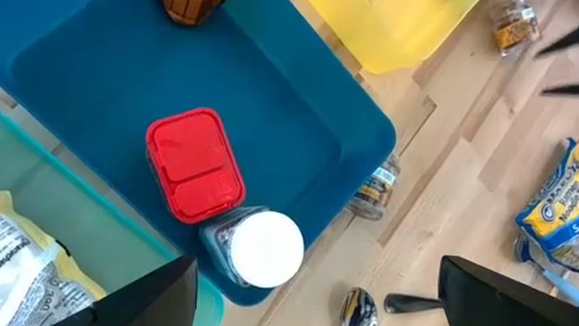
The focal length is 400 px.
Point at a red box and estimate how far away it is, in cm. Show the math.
Pixel: (188, 148)
Edge pixels: (176, 116), (214, 216)
Size in the image = sqrt((214 - 176)^2 + (216 - 116)^2) = 107 px
True size ≈ 6.5 cm
Distance from the camera = focal length * true size / size in the image = 400 * 6.5 / 107 = 24.3 cm
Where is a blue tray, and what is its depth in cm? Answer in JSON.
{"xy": [74, 38], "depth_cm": 30.0}
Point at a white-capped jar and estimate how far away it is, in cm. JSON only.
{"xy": [251, 239], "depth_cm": 23.0}
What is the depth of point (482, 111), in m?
0.44
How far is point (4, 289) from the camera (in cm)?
23.4
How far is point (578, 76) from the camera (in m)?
0.50
